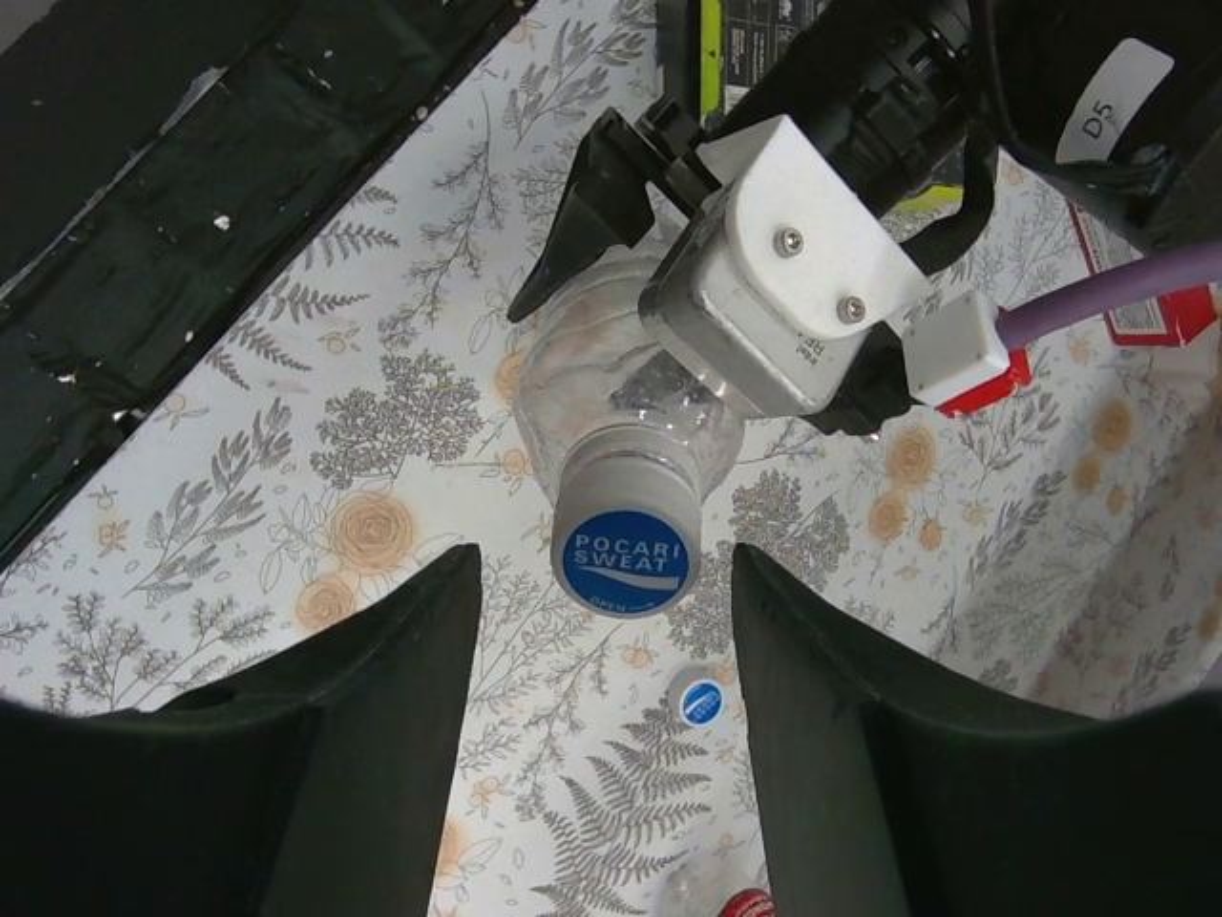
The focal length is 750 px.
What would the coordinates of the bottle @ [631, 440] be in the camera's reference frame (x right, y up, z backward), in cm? (0.4, 0.5, -15.3)
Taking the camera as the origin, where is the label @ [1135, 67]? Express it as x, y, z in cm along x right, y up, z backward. (11.2, 8.5, -15.9)
